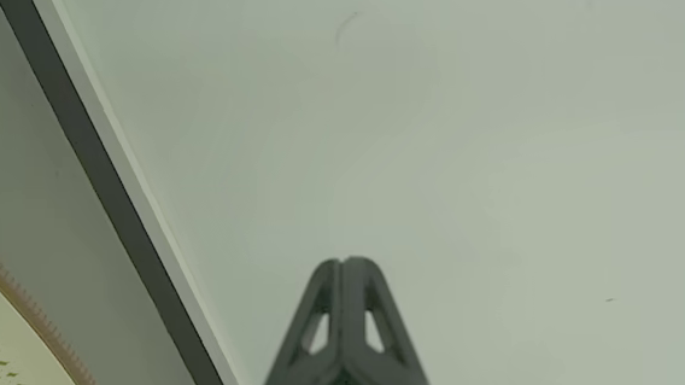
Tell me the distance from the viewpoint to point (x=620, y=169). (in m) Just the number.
0.653
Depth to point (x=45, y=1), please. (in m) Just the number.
0.603
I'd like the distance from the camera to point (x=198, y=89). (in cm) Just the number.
63.7
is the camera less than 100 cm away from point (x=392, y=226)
yep
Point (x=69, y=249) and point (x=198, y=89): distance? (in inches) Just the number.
9.6
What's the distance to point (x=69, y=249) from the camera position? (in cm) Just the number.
67.4
